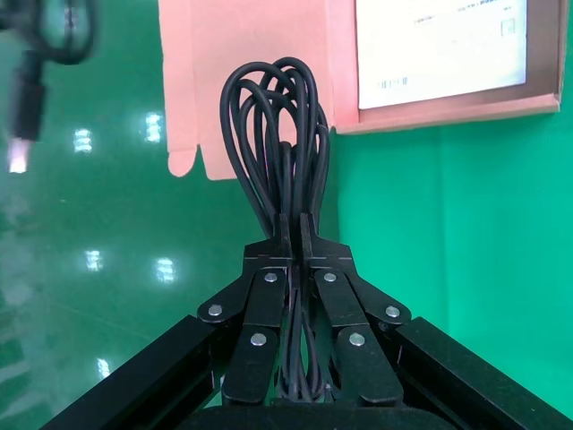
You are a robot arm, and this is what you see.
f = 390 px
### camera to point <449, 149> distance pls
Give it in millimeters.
362 millimeters

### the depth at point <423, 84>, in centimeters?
35.9 centimeters

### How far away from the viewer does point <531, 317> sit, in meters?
0.343 meters

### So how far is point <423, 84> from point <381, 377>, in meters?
0.333 meters

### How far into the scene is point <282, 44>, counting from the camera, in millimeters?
389 millimeters

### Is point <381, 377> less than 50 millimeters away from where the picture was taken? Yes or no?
no

